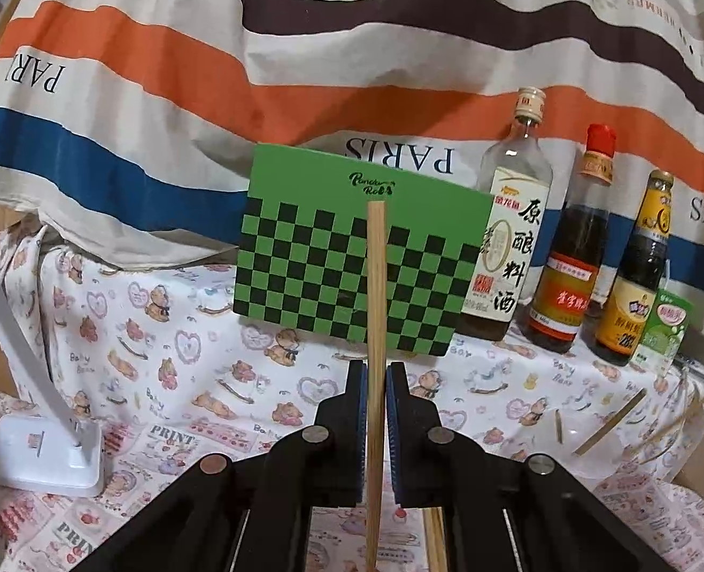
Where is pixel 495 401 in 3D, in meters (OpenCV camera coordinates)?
(0.141, 0.115, 0.287)

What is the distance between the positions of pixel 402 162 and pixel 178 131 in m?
0.236

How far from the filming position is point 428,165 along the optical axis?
0.341 m

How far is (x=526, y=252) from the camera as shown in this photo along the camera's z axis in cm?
27.3

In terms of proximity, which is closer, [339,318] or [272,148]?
[272,148]

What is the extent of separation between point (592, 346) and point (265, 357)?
377 millimetres

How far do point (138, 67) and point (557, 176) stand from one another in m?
0.439

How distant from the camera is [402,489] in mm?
64

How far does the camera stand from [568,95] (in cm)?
24.8

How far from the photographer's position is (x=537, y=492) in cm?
5.2

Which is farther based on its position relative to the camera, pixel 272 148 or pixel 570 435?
pixel 570 435

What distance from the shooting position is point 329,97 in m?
0.261

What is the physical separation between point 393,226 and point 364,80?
5.83 inches

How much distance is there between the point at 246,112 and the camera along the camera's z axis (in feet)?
0.864

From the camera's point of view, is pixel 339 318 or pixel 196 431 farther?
pixel 196 431

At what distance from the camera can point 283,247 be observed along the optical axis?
0.230 m

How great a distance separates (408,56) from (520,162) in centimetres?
14.2

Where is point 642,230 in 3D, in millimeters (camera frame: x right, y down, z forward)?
(334, -65, 264)

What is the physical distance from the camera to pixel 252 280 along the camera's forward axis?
0.784 feet

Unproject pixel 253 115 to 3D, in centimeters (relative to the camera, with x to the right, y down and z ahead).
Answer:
(-9.4, -15.8, 26.7)

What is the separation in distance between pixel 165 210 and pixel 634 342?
53.5cm
